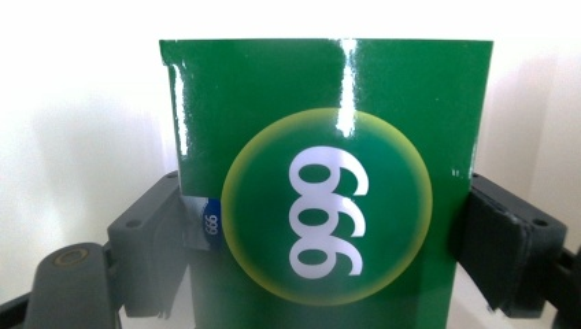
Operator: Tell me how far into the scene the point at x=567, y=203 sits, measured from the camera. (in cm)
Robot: 18.3 centimetres
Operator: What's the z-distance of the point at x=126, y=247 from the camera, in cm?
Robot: 6.6 centimetres
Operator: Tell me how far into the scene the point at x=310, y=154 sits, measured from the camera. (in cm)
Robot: 7.4 centimetres
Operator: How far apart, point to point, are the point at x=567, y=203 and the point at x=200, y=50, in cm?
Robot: 23.0 centimetres
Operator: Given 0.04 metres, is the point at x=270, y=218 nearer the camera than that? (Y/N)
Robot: N
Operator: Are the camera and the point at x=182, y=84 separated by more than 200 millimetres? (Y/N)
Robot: N
